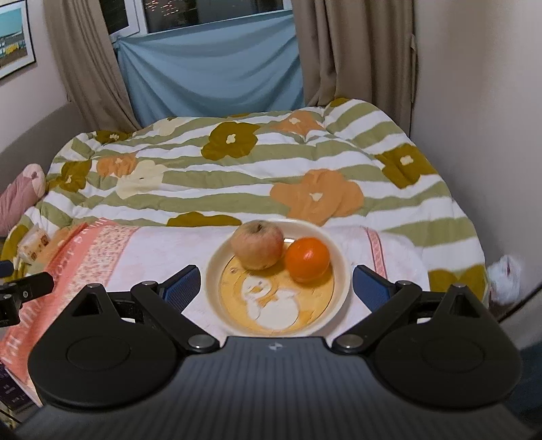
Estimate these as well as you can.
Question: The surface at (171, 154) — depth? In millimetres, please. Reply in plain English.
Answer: Measured from the camera, the surface at (171, 154) is 1030 millimetres away.

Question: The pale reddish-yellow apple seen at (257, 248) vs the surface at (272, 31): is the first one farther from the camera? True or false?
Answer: false

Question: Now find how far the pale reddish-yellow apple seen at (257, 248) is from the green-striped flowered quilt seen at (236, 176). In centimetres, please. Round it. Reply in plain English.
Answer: Straight-line distance, the green-striped flowered quilt seen at (236, 176) to the pale reddish-yellow apple seen at (257, 248): 57 centimetres.

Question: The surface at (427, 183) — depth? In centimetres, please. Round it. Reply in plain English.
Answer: Looking through the camera, the surface at (427, 183) is about 67 centimetres away.

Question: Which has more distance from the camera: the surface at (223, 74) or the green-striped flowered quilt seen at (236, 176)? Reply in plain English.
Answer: Of the green-striped flowered quilt seen at (236, 176) and the surface at (223, 74), the one farther from the camera is the surface at (223, 74).

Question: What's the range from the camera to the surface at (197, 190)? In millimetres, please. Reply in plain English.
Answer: The camera is separated from the surface at (197, 190) by 846 millimetres.

